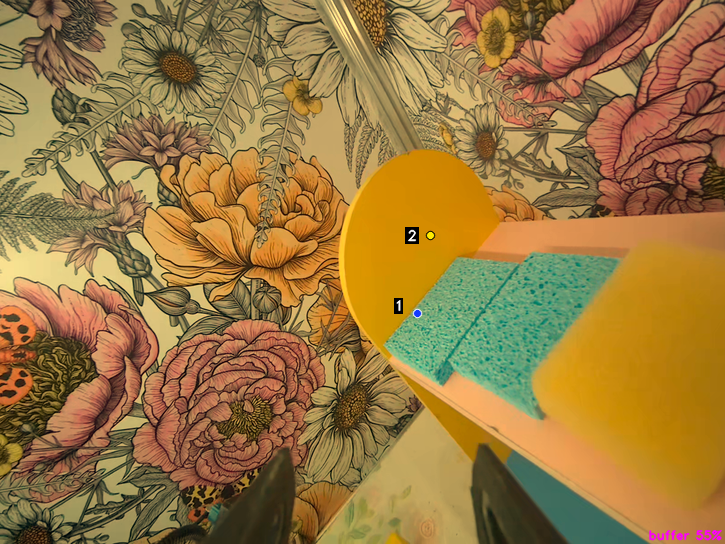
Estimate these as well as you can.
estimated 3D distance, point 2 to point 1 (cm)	7.5
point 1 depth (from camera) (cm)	29.4
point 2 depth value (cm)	30.5
